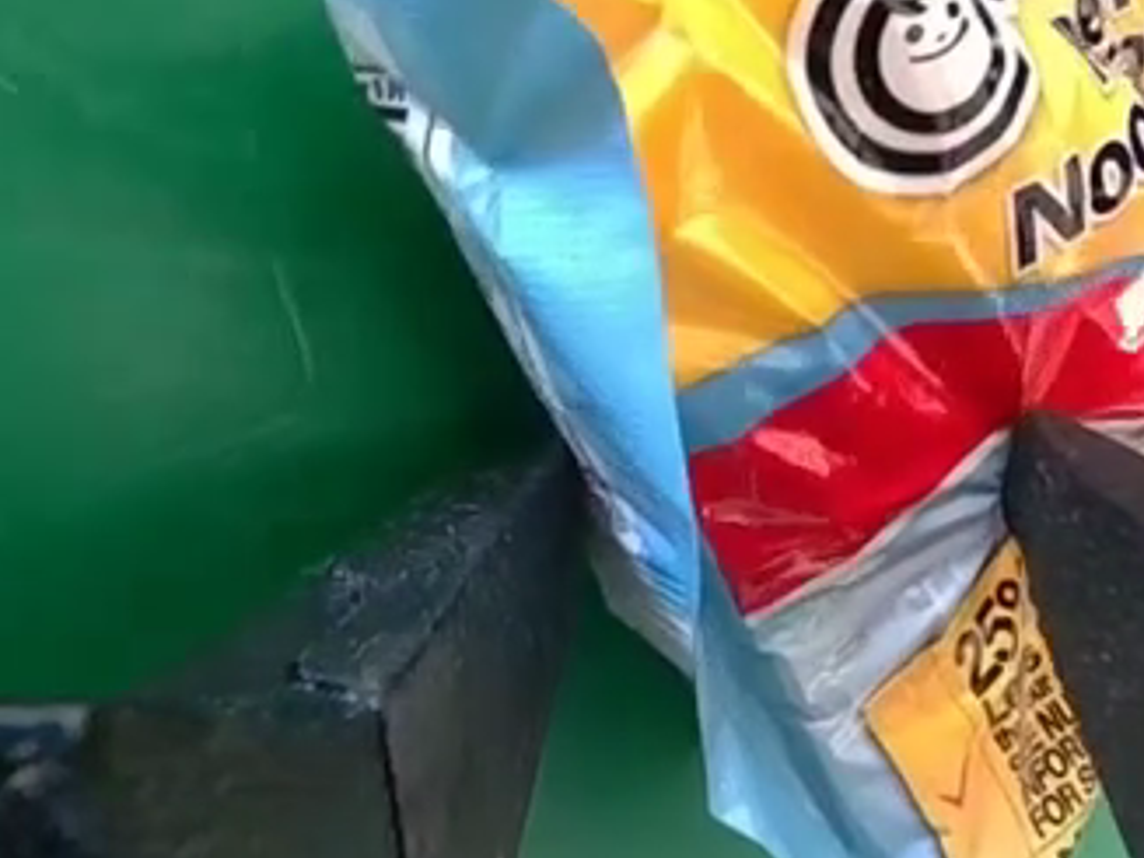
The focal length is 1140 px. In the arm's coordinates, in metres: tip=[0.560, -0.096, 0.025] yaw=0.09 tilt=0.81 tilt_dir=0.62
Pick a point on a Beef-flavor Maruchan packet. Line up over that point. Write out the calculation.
Beef-flavor Maruchan packet: at (785, 57)
Spot straight below the gripper: (803, 465)
Offset right in the image ≈ -0.018 m
Offset up in the image ≈ 0.035 m
Image right, in the arm's axes = (cos(yaw), sin(yaw)) = (cos(0.09), sin(0.09)) = (0.996, 0.090)
Image up, in the arm's axes = (-sin(yaw), cos(yaw)) = (-0.090, 0.996)
Move = offset right * image right + offset up * image up = -0.018 * (0.996, 0.090) + 0.035 * (-0.090, 0.996) = (-0.021, 0.033) m
New position = tip + move = (0.560, -0.096) + (-0.021, 0.033) = (0.539, -0.063) m
Length of the move = sqrt((-0.021)^2 + 0.033^2) = 0.039 m
Lined up before the move (within 0.02 m)? 0.039 >= 0.02, so no
